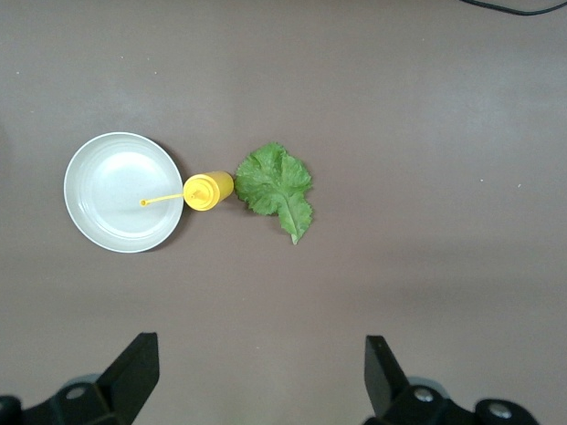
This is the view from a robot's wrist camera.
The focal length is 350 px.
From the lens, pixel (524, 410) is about 10 cm away.
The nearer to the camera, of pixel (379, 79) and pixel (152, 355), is pixel (152, 355).
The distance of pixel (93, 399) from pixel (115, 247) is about 54 cm.
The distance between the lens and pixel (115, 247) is 60 cm.
